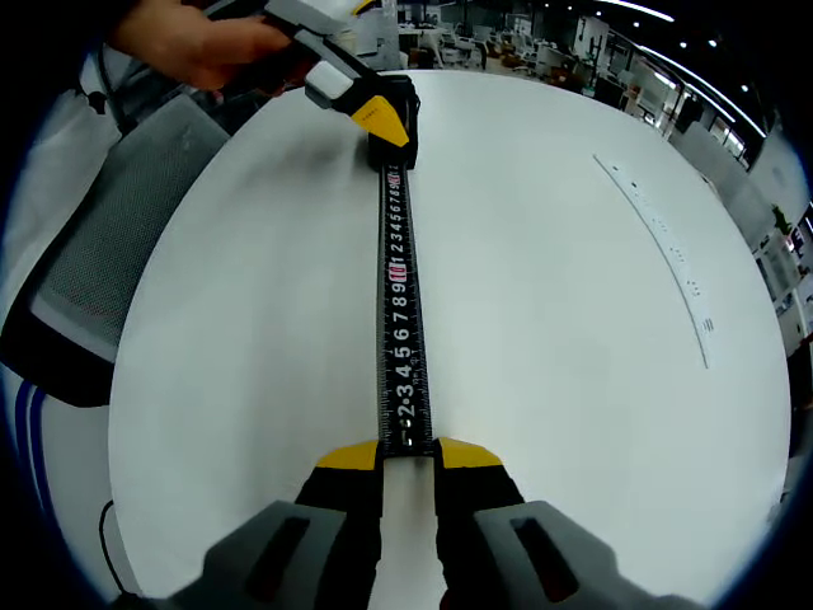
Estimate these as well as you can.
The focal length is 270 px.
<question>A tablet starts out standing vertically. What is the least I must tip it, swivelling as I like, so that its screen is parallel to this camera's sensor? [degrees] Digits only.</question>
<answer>62</answer>
